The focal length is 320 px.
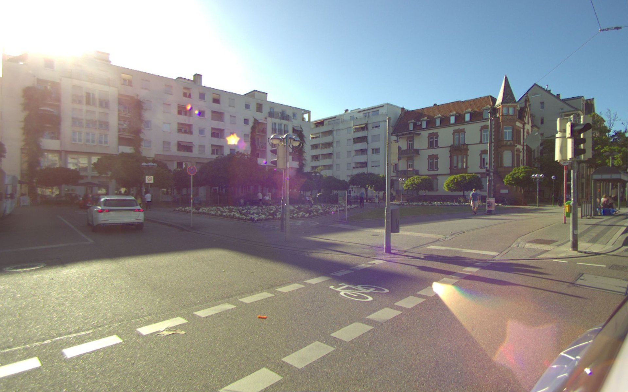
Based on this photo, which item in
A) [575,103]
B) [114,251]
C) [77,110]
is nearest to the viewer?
[114,251]

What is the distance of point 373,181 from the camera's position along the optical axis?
51338 mm

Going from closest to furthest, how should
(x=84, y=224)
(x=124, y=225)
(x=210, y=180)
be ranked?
(x=124, y=225)
(x=84, y=224)
(x=210, y=180)

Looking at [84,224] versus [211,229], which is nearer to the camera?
[211,229]

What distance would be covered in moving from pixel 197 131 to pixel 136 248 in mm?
47185

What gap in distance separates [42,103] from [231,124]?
25616mm

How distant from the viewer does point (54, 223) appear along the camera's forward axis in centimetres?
1604

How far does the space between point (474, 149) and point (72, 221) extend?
186ft

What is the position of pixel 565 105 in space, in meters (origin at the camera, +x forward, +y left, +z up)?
(59.06, -46.50, 15.16)

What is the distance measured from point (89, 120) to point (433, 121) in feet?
187

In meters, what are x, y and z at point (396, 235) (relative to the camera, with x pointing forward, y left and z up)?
(11.56, -3.10, -1.49)

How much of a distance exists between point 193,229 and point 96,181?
3985 cm

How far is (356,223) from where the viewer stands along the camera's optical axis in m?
15.6

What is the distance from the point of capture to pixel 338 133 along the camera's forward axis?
3146 inches

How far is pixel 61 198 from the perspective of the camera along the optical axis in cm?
4051

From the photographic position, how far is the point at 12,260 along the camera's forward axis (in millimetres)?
7607

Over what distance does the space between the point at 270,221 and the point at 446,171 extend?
51.1 m

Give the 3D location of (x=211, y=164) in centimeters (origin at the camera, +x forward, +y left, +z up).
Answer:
(3306, 1002, 273)

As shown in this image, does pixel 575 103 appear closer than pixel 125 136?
No

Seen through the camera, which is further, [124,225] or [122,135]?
[122,135]

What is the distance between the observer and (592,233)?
1143cm

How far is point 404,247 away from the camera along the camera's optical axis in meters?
9.02

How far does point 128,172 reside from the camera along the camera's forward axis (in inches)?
1289
